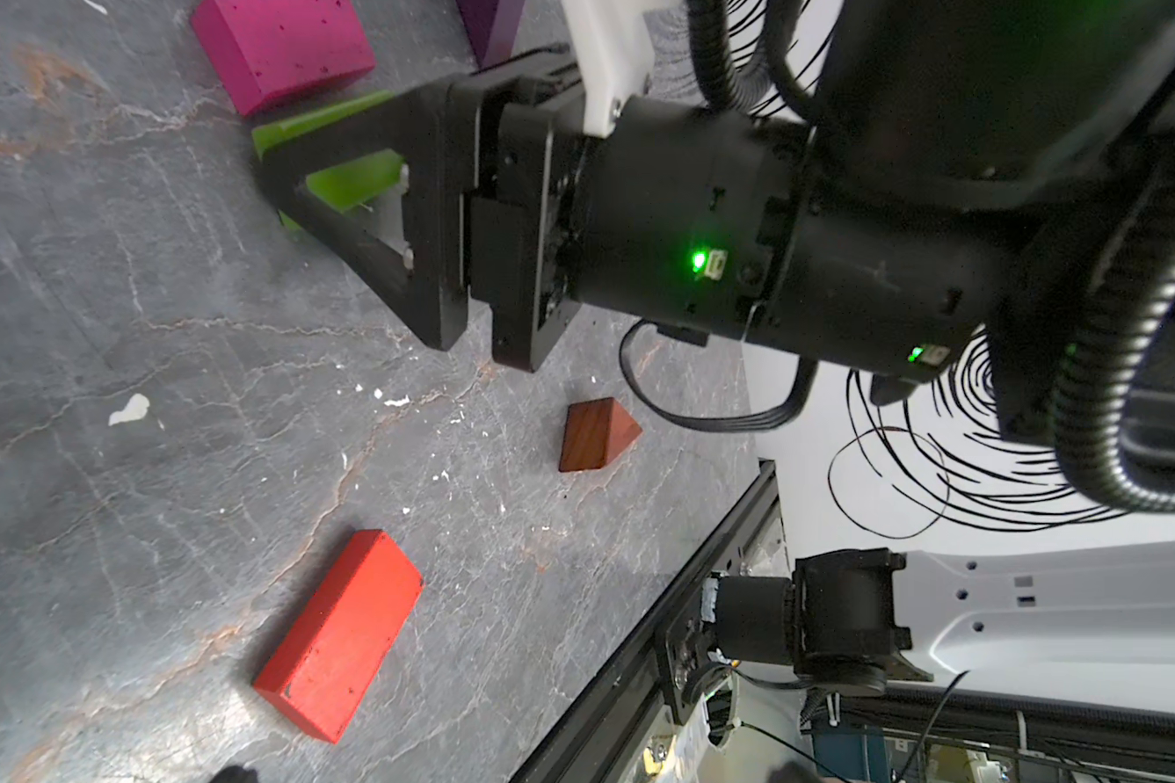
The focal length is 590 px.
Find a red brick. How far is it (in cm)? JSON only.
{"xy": [323, 666], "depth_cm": 18.5}
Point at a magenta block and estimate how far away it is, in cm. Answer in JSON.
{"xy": [282, 37], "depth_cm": 19.2}
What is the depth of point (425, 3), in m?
0.275
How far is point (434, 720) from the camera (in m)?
0.241
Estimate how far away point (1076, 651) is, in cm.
31.3
